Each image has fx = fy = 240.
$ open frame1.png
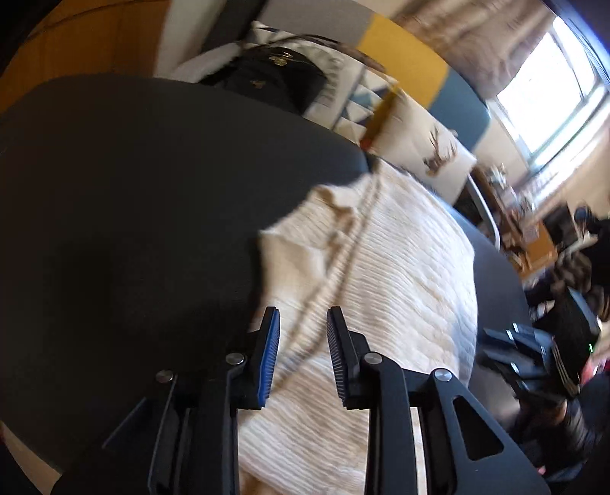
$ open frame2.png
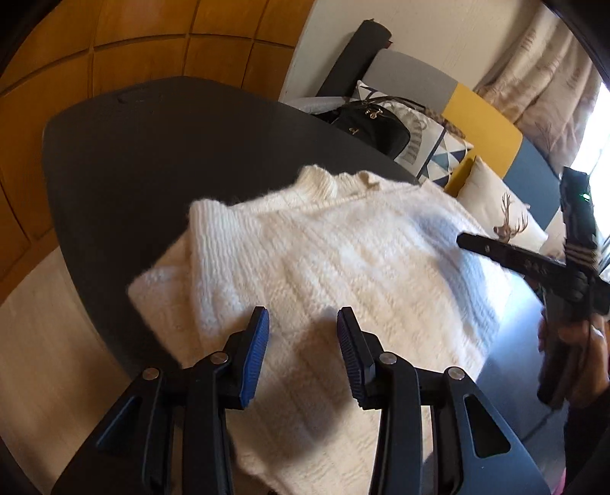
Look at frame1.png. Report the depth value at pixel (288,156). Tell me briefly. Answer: In camera coordinates, pixel (288,156) has a depth of 26.7 cm.
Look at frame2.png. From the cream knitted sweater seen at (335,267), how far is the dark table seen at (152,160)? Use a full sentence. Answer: The direct distance between the cream knitted sweater seen at (335,267) and the dark table seen at (152,160) works out to 25.0 cm.
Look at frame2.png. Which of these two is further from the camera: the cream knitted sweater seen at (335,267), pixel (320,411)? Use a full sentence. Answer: Between the cream knitted sweater seen at (335,267) and pixel (320,411), the greater distance from the camera belongs to the cream knitted sweater seen at (335,267).
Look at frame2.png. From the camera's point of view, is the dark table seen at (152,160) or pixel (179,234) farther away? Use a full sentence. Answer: For pixel (179,234) versus the dark table seen at (152,160), the deeper object is the dark table seen at (152,160).
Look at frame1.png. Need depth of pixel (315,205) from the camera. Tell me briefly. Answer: The depth at pixel (315,205) is 22.2 cm.
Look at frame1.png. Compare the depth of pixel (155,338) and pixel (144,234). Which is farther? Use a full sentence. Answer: Of the two, pixel (155,338) and pixel (144,234), the farther is pixel (144,234).
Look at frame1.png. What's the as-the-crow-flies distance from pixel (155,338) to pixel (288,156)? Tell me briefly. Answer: Between pixel (155,338) and pixel (288,156), the distance is 23.7 cm.
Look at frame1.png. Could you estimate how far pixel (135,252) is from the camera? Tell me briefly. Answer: The image puts pixel (135,252) at a depth of 14.1 cm.
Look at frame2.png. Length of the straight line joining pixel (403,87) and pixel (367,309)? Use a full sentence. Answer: A string stretched from pixel (403,87) to pixel (367,309) would measure 95.4 cm.
